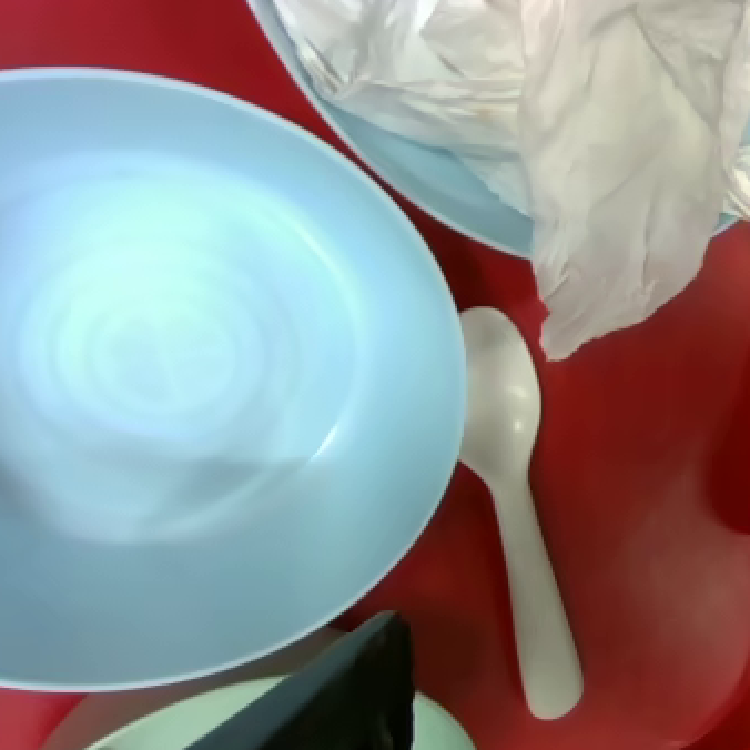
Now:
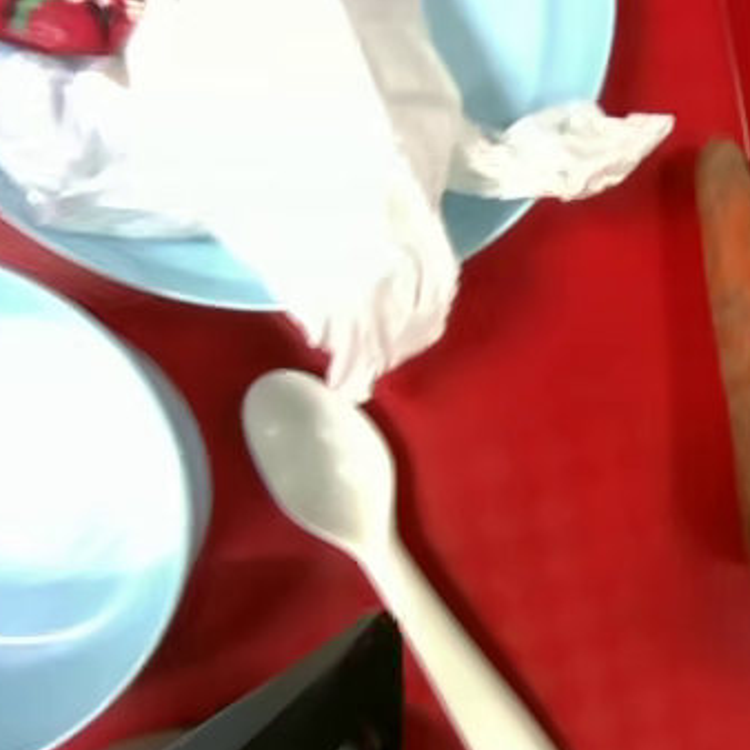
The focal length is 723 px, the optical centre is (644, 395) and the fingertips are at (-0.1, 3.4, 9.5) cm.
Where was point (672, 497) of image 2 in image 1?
[713, 475]
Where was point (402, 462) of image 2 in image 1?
[543, 417]
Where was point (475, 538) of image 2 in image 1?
[573, 490]
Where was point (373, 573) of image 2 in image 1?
[497, 506]
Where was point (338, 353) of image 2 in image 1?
[557, 312]
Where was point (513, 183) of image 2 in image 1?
[740, 202]
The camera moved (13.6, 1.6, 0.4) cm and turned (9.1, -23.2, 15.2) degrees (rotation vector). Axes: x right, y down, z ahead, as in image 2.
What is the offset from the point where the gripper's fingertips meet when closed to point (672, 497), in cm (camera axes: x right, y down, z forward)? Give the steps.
In image 1: (713, 475)
Lens distortion: small
Corrected for the turn = (713, 475) rotated by (-9.1, 23.2, -15.2) degrees = (1084, 546)
Parallax in x = 1084 - 672 = 412 px
Pixels from centre = 1084 - 644 = 440 px
Depth = (focal length * move right - pixels from centre * move ahead) / parallax = (723 * 13.6 - 440 * 0.4) / 412 = (9832.8 - 176) / 412 = 9656.8 / 412 = 23.4 cm
Right of the camera = (x - centre x) * depth / focal length = (672 - 644) * 23.4 / 723 = 0.9 cm
Down from the camera = (y - centre y) * depth / focal length = (497 - 395) * 23.4 / 723 = 3.3 cm
Offset = (right, down, depth) - fingertips = (0.9, 3.3, 23.4) - (-0.1, 3.4, 9.5) = (1.0, -0.1, 13.9) cm
Would the fingertips close on that exact spot? no
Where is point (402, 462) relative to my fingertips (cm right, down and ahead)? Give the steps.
In image 1: (543, 417)
Lens distortion: small
Corrected for the turn = (543, 417) rotated by (-9.1, 23.2, -15.2) degrees = (865, 523)
Parallax in x = 865 - 402 = 463 px
Pixels from centre = 865 - 644 = 221 px
Depth = (focal length * move right - pixels from centre * move ahead) / parallax = (723 * 13.6 - 221 * 0.4) / 463 = (9832.8 - 88.4) / 463 = 9744.4 / 463 = 21.0 cm
Right of the camera = (x - centre x) * depth / focal length = (402 - 644) * 21.0 / 723 = -7.0 cm
Down from the camera = (y - centre y) * depth / focal length = (462 - 395) * 21.0 / 723 = 1.9 cm
Offset = (right, down, depth) - fingertips = (-7.0, 1.9, 21.0) - (-0.1, 3.4, 9.5) = (-6.9, -1.5, 11.5) cm
Would the fingertips close on that exact spot? no
